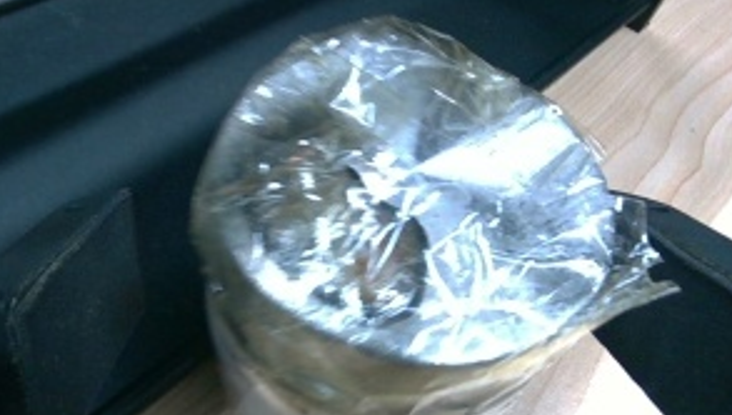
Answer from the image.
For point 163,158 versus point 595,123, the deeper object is point 595,123.
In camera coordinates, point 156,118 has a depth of nine inches.
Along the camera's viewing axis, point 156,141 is eight inches out.
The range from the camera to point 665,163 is nine inches.
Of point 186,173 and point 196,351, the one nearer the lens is point 196,351.
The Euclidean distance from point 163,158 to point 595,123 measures seven inches.
